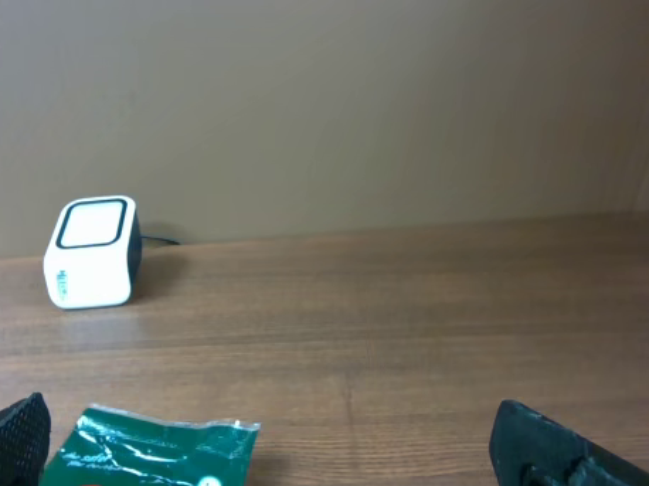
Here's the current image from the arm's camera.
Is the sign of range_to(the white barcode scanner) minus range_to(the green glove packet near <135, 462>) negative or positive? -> Positive
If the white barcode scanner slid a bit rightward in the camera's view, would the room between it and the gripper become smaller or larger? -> Smaller
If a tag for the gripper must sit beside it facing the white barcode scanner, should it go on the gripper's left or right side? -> Left
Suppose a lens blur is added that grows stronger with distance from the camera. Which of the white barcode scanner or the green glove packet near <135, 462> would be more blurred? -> The white barcode scanner
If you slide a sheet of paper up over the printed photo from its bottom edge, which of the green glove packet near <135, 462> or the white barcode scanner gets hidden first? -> The green glove packet
